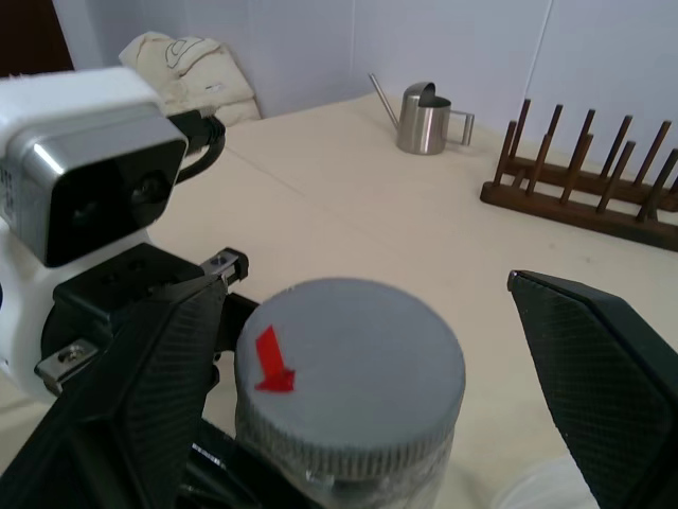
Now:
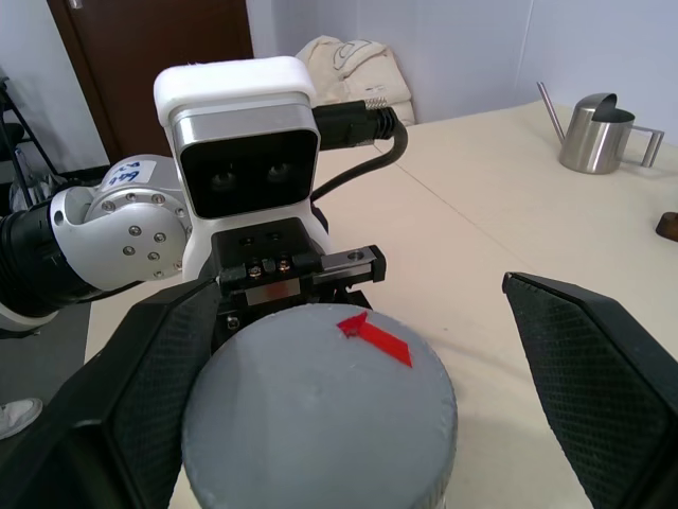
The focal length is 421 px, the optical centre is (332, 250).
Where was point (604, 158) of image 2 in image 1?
[433, 140]
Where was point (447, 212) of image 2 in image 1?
[302, 204]
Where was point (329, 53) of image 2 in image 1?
[160, 50]
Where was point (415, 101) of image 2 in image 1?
[258, 97]
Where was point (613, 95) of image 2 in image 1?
[432, 84]
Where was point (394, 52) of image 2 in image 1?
[230, 49]
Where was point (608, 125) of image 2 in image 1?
[432, 110]
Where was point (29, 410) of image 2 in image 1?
out of view
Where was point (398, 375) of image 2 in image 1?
moved
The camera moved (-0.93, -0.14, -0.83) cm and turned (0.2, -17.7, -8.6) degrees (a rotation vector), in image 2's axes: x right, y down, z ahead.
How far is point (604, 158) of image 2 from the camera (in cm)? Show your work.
Match in image 1: (433, 140)
Lens distortion: small
With the camera's turn undone = (433, 140) rotated by (-0.2, 17.7, 8.6) degrees = (605, 155)
Shift in y = 155 - 158 = -3 px, too small to triangulate
Depth by eye ~ 52.4 cm
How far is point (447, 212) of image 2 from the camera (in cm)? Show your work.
Match in image 1: (302, 204)
Lens distortion: small
With the camera's turn undone = (302, 204) rotated by (-0.2, 17.7, 8.6) degrees = (441, 210)
Shift in x = 441 - 447 = -6 px, too small to triangulate
Depth by eye ~ 47.4 cm
